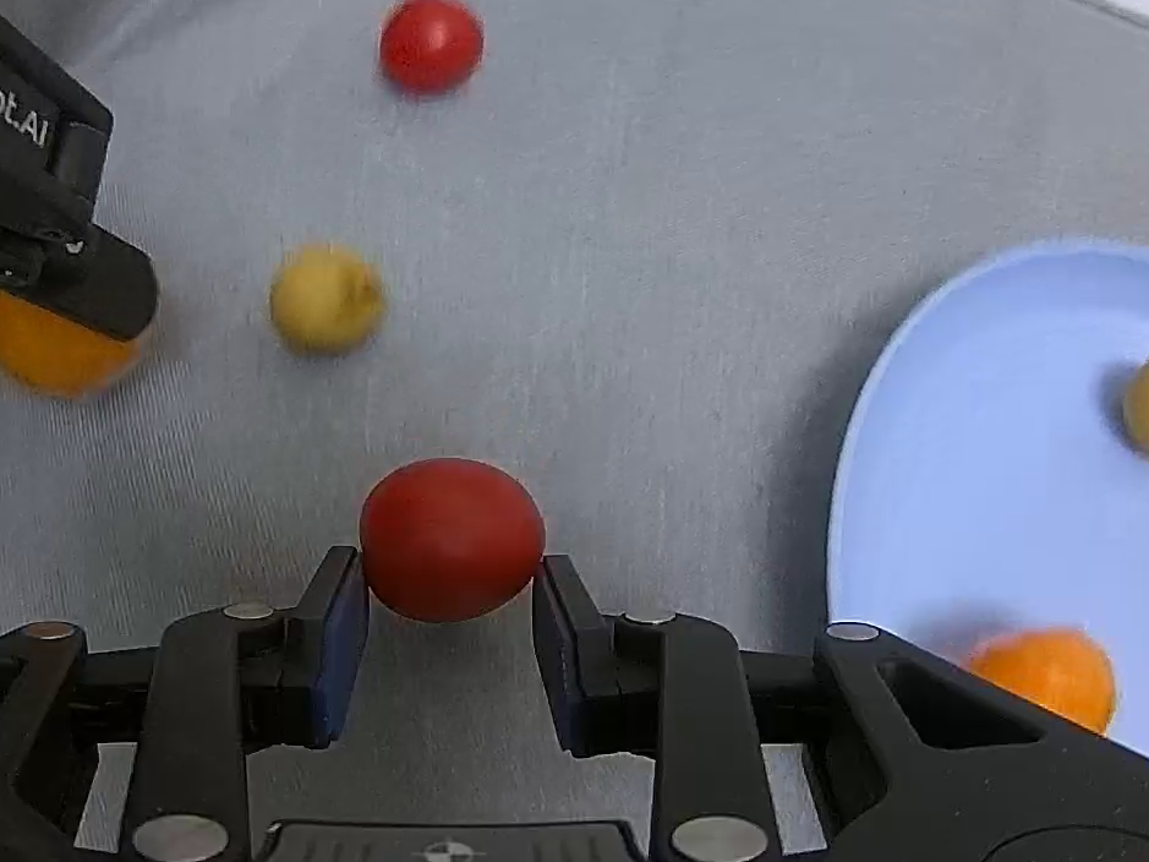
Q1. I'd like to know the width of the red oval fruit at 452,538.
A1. 28 mm

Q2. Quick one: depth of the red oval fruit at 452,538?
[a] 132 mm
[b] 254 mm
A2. a

